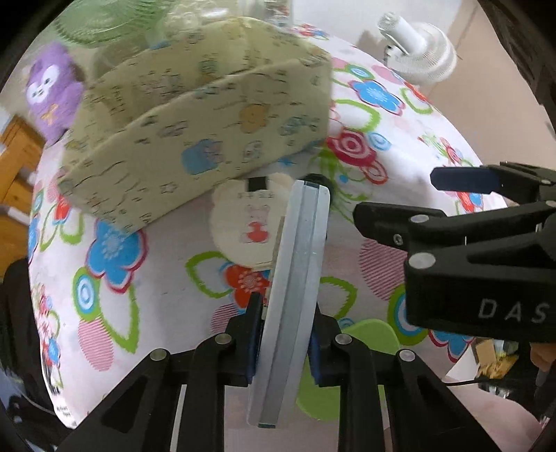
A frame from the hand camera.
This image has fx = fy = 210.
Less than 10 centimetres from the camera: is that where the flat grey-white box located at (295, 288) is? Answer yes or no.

Yes.

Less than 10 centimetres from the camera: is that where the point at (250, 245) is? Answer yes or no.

No.

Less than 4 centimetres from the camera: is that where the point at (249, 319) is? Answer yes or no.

No.

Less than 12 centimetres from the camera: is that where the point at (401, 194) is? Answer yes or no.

No.

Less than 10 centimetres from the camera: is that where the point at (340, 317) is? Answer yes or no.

No.

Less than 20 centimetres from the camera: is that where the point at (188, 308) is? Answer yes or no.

Yes.

